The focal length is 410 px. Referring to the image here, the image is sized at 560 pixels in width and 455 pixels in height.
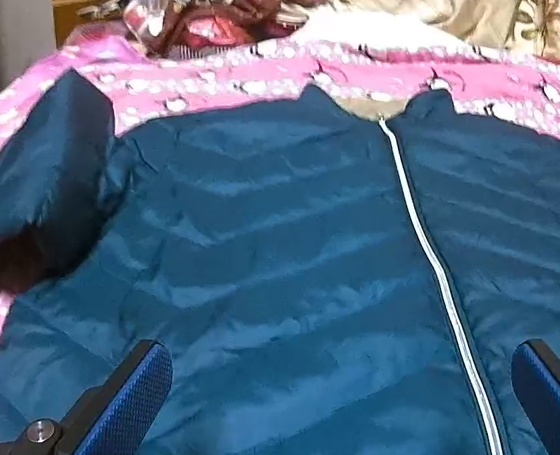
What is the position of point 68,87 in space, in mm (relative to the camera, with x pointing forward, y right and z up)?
(307, -187, 118)

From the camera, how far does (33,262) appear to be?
246 millimetres

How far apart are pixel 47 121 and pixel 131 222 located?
0.105 meters

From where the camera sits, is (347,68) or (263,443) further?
(347,68)

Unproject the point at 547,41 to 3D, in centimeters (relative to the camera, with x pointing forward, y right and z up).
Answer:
(80.9, 67.0, 48.7)

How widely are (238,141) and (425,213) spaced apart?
0.189 m

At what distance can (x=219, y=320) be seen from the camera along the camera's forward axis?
0.220 m

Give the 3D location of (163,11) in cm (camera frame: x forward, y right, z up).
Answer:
(91.7, -31.6, 54.4)

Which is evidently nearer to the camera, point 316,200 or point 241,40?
point 316,200

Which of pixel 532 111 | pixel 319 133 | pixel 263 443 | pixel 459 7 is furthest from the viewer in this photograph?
pixel 459 7

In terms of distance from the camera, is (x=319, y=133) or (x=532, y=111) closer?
(x=319, y=133)

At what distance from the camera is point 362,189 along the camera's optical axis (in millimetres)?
338

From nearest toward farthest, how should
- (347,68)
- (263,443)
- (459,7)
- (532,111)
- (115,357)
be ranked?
(263,443) → (115,357) → (532,111) → (347,68) → (459,7)

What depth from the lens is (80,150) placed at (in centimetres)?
26.7

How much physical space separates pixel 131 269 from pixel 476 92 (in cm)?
57.0

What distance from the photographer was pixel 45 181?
226 mm

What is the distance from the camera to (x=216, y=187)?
0.335m

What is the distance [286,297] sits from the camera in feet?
0.767

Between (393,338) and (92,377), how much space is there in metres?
0.159

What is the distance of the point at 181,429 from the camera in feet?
0.539

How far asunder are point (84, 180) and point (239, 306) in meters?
0.139

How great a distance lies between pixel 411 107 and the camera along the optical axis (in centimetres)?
44.5

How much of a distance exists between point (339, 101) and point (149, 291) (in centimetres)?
35.4
